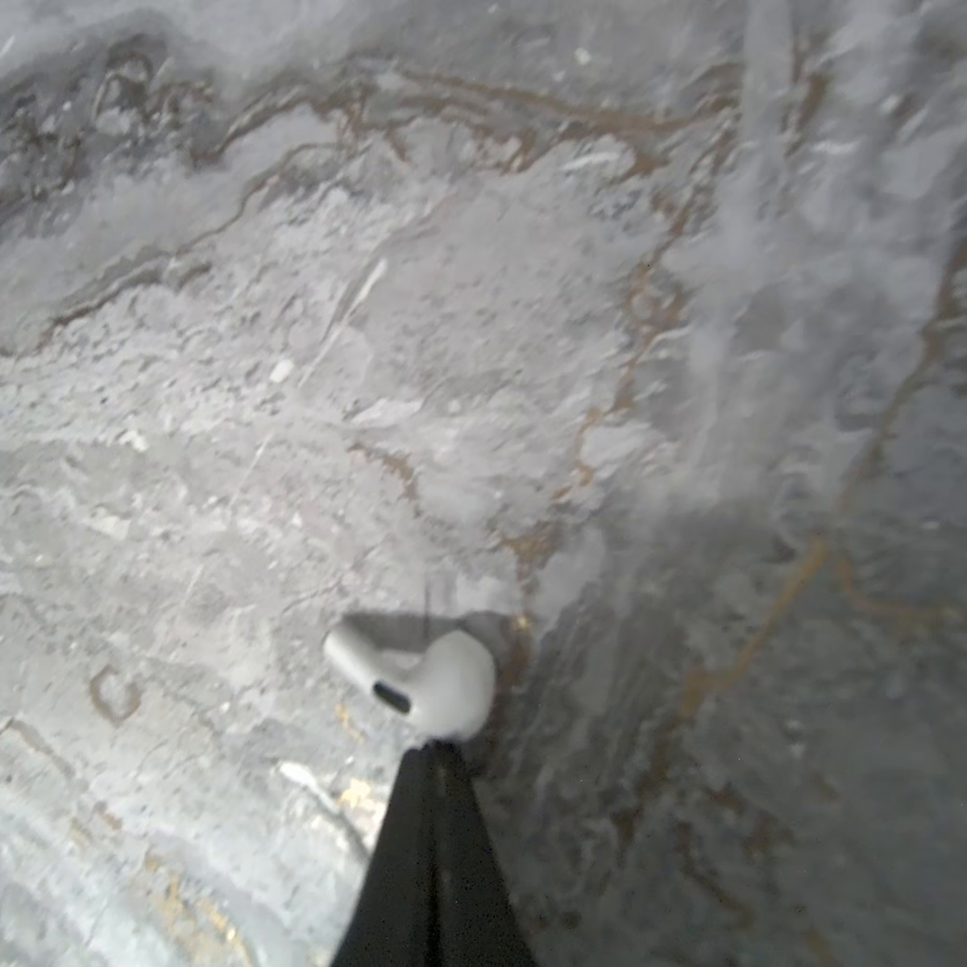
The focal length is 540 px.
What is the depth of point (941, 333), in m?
0.08
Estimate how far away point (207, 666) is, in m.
0.12
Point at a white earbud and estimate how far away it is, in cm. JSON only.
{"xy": [446, 690], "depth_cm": 9.3}
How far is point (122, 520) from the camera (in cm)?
12.6
